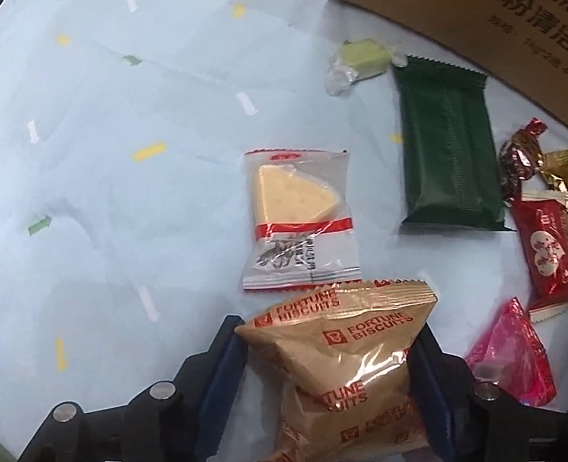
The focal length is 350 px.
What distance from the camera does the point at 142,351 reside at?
0.13m

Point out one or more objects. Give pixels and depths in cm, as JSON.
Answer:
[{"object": "pale blue patterned cloth", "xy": [99, 166], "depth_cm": 14.1}]

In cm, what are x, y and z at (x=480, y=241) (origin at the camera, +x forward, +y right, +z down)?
(13.9, 8.7, 0.5)

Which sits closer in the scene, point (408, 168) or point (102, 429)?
point (102, 429)

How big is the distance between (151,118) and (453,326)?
0.525ft

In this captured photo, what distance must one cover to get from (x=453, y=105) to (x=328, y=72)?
2.44 inches

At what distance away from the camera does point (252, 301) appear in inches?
5.19

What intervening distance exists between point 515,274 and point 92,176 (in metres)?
0.20

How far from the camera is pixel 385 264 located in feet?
0.45

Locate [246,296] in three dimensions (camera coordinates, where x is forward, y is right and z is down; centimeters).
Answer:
(13.2, -1.4, 2.5)

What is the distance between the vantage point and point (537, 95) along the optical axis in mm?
150

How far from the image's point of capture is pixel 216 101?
0.15 meters

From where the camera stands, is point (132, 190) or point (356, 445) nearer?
point (356, 445)

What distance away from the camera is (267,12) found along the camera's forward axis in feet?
0.53

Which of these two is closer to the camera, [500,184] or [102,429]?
[102,429]

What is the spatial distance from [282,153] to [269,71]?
4.5cm

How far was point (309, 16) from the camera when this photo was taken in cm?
16.2

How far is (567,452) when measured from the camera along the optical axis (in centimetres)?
4.5
